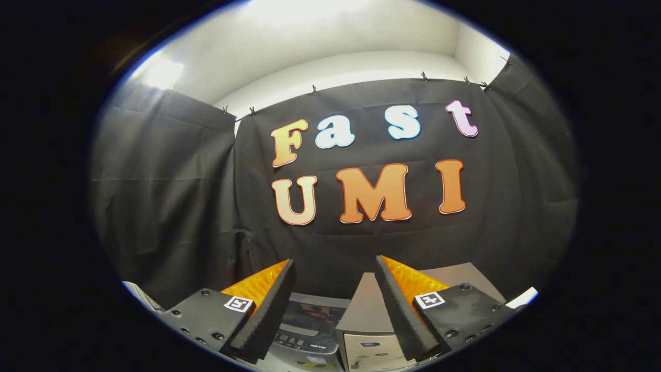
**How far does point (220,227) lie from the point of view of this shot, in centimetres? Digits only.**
91.1

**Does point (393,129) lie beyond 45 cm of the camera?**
Yes.

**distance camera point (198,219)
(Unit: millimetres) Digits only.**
758

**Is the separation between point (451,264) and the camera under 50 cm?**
No.

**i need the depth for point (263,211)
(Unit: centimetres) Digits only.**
108.8

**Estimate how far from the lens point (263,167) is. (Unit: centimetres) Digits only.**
114.1

